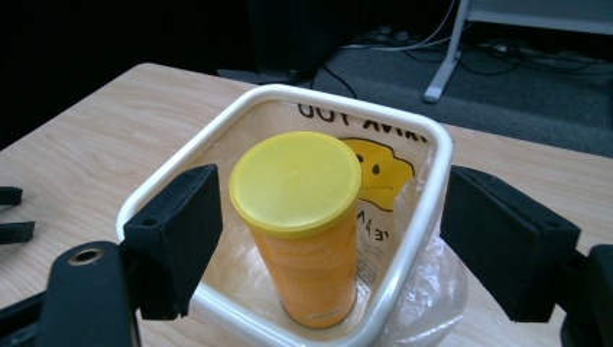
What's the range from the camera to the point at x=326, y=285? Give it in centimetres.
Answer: 20cm
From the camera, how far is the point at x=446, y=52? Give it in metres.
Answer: 1.75m
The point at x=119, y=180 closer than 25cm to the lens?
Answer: no
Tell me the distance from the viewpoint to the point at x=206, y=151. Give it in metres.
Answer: 0.22m
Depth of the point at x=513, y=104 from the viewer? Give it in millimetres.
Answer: 1394mm
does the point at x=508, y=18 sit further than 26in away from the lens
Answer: yes
